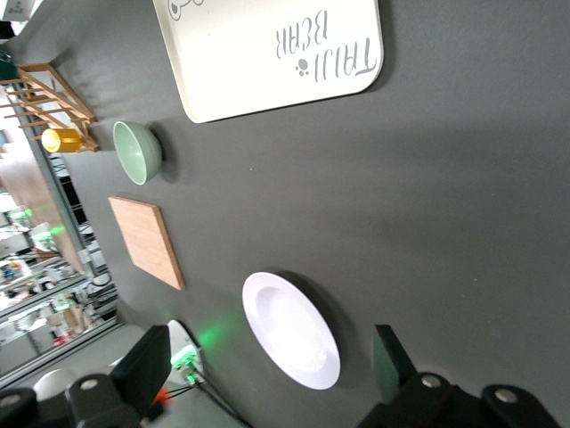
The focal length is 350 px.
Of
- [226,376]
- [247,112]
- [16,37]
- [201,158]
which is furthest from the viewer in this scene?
[16,37]

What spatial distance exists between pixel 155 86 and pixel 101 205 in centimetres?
74.1

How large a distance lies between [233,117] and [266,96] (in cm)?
8.4

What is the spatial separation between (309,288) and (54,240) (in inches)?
100.89

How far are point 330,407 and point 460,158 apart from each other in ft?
1.703

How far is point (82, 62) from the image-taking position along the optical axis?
2.789 feet

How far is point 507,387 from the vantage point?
10.0cm

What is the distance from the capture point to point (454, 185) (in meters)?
0.322

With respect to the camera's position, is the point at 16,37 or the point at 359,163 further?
the point at 16,37

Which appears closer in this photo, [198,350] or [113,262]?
[198,350]

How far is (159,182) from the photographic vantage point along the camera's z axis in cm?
79.2

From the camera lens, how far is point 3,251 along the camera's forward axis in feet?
7.658

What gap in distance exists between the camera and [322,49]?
1.200ft

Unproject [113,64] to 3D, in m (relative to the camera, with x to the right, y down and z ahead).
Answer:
(-0.376, -0.324, 0.736)

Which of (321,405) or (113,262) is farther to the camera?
(113,262)

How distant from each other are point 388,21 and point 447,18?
52mm

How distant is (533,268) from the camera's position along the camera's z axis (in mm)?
300

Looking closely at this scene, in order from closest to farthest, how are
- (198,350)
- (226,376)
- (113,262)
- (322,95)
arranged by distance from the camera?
(322,95) < (226,376) < (198,350) < (113,262)

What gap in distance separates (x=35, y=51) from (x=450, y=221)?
1327 millimetres

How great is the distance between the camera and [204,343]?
99.2cm

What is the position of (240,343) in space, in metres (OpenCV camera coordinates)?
(-0.111, 0.301, 0.806)

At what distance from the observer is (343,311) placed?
19.80 inches

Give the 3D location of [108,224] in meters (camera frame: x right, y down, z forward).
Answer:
(-0.655, 0.033, 1.249)
